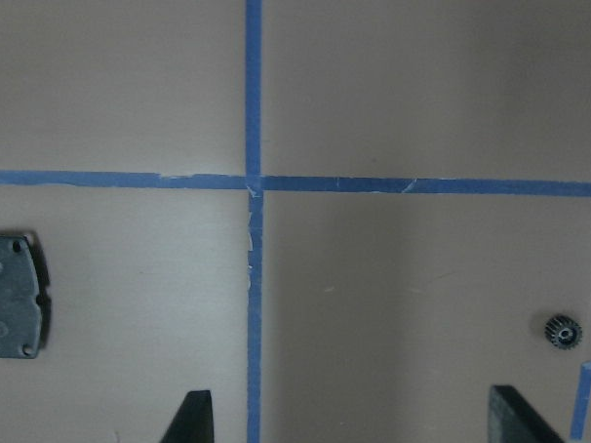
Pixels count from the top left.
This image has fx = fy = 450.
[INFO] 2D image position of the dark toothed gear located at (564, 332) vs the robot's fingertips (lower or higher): higher
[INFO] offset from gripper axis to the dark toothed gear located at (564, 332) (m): right: 0.16; down: 0.03
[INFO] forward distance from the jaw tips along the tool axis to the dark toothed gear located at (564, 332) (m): 0.16
